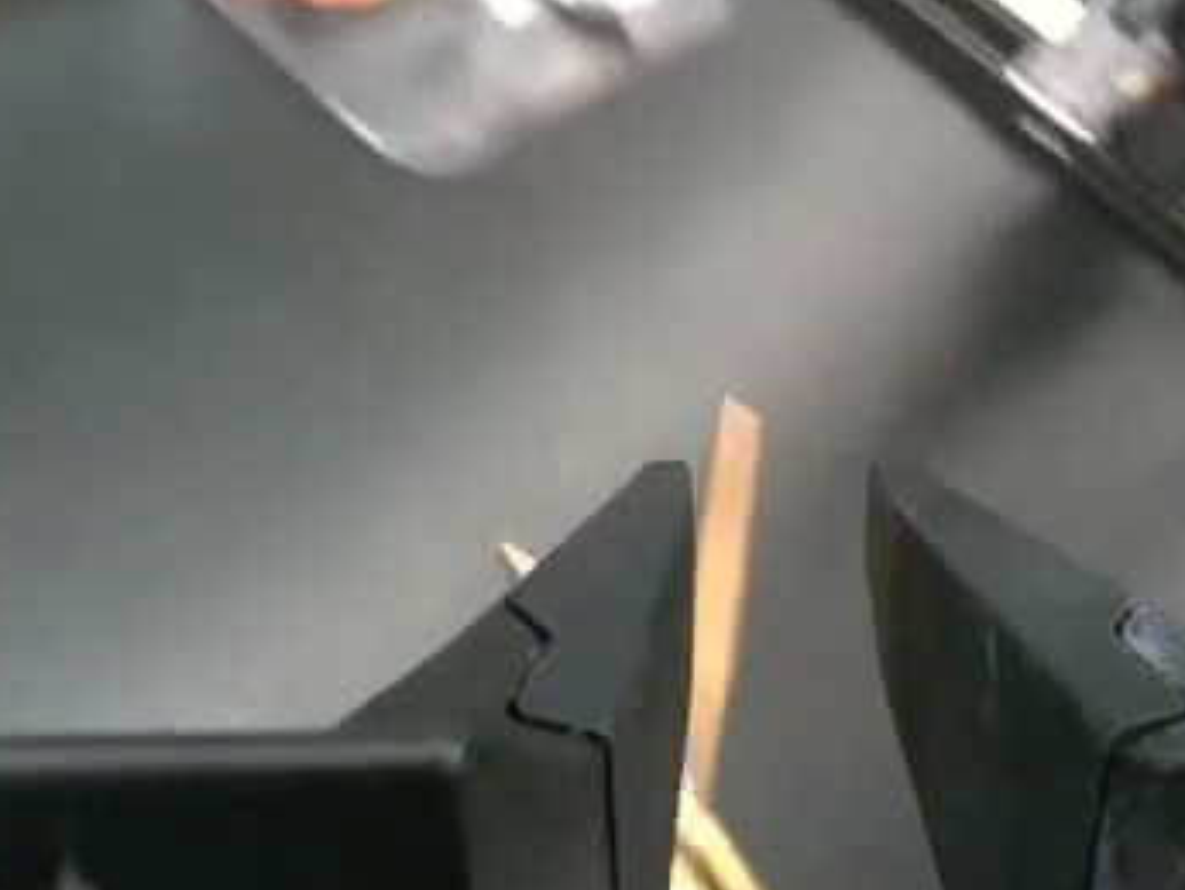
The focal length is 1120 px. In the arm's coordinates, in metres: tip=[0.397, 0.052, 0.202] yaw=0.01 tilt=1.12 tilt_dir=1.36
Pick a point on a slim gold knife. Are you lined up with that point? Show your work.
Slim gold knife: pixel (723, 548)
Going straight down, the gripper lands: below the image
Offset right in the image ≈ 0.090 m
Offset up in the image ≈ 0.122 m
Image right, in the arm's axes = (cos(yaw), sin(yaw)) = (cos(0.01), sin(0.01)) = (1.000, 0.010)
Image up, in the arm's axes = (-sin(yaw), cos(yaw)) = (-0.010, 1.000)
Move = offset right × image right + offset up × image up = 0.090 × (1.000, 0.010) + 0.122 × (-0.010, 1.000) = (0.089, 0.123) m
New position = tip + move = (0.397, 0.052) + (0.089, 0.123) = (0.486, 0.175) m
Distance to move = √(0.089² + 0.123²) = 0.152 m
Lined up (within 0.02 m)? 0.152 ≥ 0.02, so no
